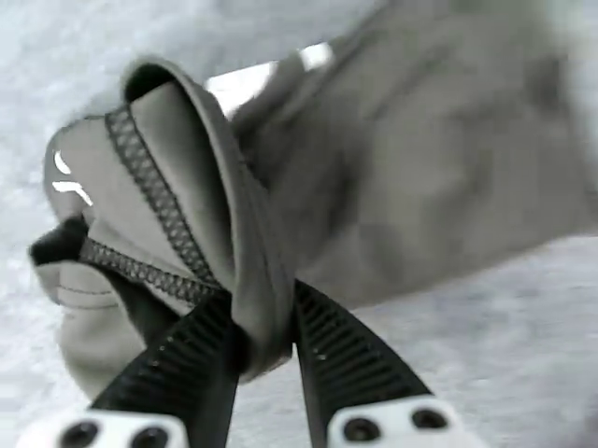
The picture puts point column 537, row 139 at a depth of 181 millimeters.
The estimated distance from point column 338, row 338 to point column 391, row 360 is 13 millimeters.
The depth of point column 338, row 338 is 100 millimeters.
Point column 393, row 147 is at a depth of 179 millimeters.
